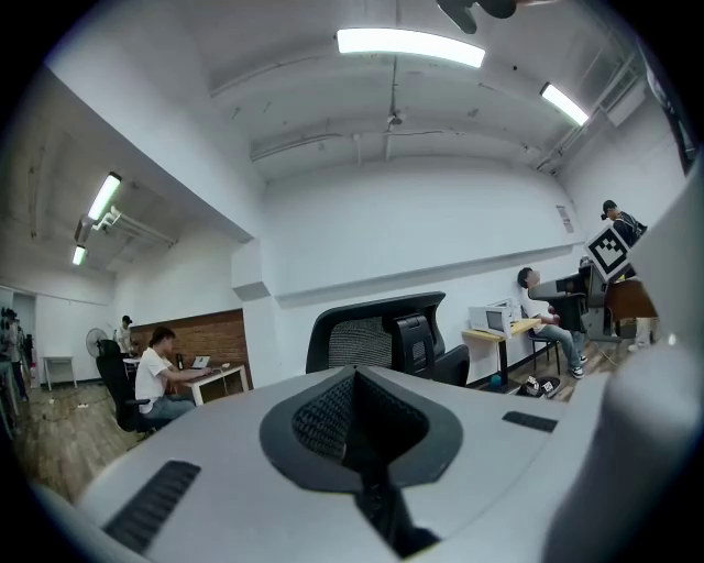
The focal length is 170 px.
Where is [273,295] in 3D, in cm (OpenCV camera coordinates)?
(-88.1, 14.2, 173.3)

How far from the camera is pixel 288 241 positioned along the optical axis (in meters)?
1.820

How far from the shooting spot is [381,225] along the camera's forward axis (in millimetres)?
1772

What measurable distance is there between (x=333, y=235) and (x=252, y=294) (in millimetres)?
1119

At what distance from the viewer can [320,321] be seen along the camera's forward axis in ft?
0.919

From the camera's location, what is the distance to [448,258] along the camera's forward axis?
1663 mm

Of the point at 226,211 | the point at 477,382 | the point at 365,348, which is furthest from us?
the point at 477,382

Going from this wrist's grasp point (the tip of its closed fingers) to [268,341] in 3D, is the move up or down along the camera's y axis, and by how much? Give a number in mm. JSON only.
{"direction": "down", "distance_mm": 588}

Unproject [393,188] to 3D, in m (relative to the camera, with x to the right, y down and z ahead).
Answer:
(0.495, -1.155, 1.849)

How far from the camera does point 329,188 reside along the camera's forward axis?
191.0cm

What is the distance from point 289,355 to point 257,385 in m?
0.520

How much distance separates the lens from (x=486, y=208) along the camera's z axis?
5.677 ft

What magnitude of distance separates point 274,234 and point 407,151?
6.832 ft

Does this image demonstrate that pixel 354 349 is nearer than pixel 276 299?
Yes

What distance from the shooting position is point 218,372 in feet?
4.497

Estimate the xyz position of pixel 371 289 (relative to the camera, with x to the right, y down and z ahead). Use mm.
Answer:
(202, 81, 1812)

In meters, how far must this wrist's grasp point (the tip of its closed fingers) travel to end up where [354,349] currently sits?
0.203

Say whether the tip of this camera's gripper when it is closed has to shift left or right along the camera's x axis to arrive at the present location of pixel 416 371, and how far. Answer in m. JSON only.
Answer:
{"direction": "right", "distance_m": 0.095}

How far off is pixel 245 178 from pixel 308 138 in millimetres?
880

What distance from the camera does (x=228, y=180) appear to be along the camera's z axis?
123.1 cm

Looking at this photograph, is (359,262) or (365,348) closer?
(365,348)

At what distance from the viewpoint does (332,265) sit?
1735 mm

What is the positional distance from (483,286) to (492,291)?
0.483 ft

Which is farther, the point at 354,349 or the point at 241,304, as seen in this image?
the point at 241,304

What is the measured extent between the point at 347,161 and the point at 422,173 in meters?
1.028

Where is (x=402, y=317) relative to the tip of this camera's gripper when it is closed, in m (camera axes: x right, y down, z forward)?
(0.076, 0.006, 0.164)

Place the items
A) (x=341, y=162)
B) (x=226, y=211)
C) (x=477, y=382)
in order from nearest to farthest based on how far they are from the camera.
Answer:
(x=226, y=211), (x=477, y=382), (x=341, y=162)
